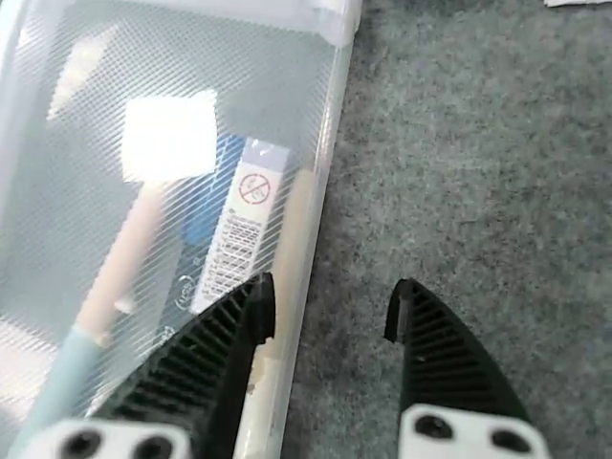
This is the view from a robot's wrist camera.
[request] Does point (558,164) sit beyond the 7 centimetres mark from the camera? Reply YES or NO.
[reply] YES.
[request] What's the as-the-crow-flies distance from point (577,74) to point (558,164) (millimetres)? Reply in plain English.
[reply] A straight line from point (577,74) to point (558,164) would be 36 millimetres long.
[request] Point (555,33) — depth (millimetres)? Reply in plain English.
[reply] From the viewpoint of this photo, point (555,33) is 164 millimetres away.
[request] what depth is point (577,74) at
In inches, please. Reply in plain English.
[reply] Along the camera's viewing axis, point (577,74) is 6.3 inches out.
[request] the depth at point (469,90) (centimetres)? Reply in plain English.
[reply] Along the camera's viewing axis, point (469,90) is 16.7 centimetres out.
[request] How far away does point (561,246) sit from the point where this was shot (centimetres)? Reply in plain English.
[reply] The estimated depth of point (561,246) from the camera is 15.3 centimetres.
